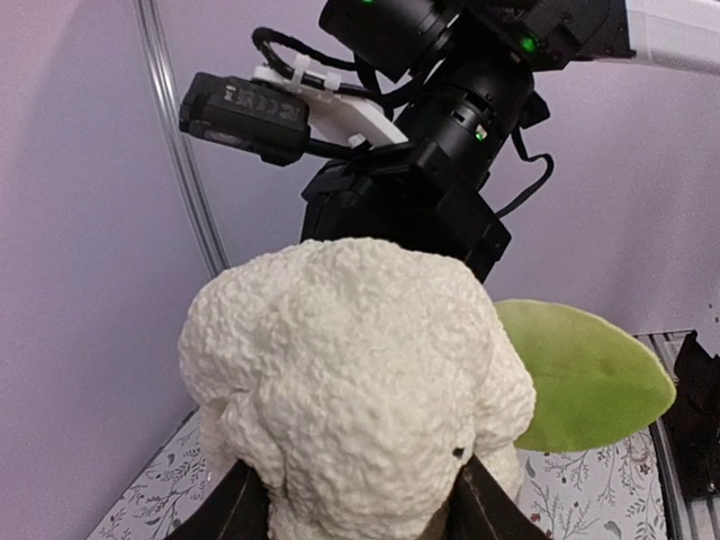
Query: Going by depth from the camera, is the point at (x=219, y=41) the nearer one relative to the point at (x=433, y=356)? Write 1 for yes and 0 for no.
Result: 0
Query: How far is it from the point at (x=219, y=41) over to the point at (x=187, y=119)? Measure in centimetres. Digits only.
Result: 52.4
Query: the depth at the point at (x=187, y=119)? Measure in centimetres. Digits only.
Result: 13.1
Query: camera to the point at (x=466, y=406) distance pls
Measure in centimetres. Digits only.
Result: 7.7
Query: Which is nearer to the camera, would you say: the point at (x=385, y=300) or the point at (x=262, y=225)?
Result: point at (x=385, y=300)
